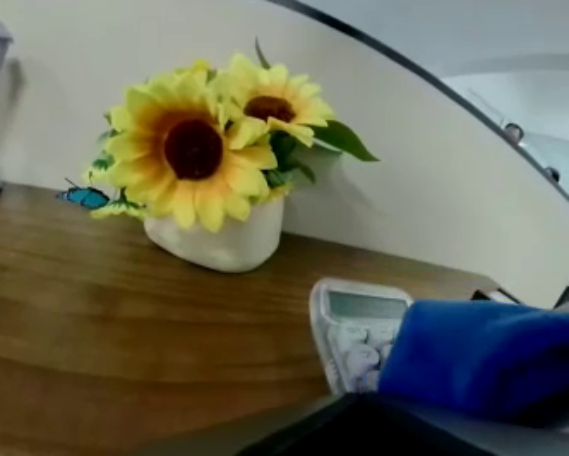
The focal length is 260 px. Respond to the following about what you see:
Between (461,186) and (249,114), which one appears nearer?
(249,114)

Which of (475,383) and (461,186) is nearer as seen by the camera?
(475,383)

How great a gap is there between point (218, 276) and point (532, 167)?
584 mm

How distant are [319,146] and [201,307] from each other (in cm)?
23.3

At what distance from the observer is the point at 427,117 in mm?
321

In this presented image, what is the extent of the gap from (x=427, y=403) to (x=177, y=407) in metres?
0.112

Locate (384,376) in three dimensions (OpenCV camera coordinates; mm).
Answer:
(38, 59, 87)

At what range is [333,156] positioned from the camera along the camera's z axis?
327 millimetres

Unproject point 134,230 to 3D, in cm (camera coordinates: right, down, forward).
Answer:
(-14.7, -0.1, 25.2)

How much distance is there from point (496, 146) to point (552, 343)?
44.5 cm

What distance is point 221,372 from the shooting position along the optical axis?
0.432ft

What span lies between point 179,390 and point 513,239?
0.630 metres

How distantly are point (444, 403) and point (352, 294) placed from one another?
13.0 centimetres

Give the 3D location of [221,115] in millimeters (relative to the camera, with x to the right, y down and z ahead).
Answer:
(-35, -61, 143)

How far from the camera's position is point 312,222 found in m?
0.354

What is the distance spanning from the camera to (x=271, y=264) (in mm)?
259

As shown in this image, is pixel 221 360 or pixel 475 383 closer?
pixel 475 383

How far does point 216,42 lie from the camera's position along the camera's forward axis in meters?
0.267

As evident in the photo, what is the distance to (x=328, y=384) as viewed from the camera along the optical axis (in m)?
0.137

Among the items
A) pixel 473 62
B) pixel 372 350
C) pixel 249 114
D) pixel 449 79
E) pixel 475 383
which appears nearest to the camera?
pixel 475 383

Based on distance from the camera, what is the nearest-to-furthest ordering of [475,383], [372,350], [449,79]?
[475,383], [372,350], [449,79]

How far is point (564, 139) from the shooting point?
2181 millimetres

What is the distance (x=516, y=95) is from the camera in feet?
8.254
